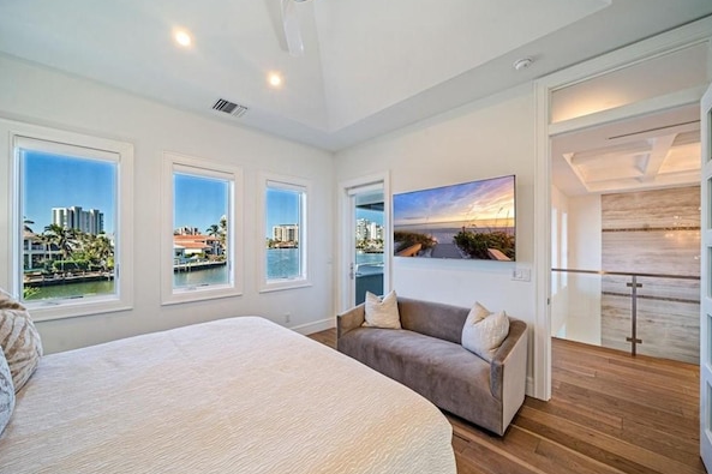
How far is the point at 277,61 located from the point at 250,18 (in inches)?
16.7

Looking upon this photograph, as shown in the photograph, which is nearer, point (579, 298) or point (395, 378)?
point (395, 378)

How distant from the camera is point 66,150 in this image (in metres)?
2.42

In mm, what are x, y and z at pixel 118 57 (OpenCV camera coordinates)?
(-1916, -1449, 2209)

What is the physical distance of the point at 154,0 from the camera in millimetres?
2086

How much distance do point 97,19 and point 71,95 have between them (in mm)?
778

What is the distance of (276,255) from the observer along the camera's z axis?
386 centimetres

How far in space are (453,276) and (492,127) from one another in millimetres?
1586

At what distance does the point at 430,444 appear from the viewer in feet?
3.49

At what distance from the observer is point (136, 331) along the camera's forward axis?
2695mm

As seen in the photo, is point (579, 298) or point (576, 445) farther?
point (579, 298)

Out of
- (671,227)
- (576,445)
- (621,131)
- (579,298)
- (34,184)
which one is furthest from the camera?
(671,227)

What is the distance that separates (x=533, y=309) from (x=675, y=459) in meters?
1.13

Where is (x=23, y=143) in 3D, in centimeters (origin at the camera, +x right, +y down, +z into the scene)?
(-274, -77, 225)

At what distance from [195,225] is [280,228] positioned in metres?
1.08

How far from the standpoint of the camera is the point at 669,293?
4261 mm

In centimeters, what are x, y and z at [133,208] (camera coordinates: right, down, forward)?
(-220, -28, 270)

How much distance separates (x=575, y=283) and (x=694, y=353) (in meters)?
1.50

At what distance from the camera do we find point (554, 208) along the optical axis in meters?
5.59

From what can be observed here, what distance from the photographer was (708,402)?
5.40ft

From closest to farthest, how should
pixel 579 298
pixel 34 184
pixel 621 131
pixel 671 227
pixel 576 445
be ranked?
pixel 576 445 → pixel 34 184 → pixel 621 131 → pixel 579 298 → pixel 671 227

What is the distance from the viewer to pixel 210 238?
330 cm

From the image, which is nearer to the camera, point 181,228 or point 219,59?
point 219,59
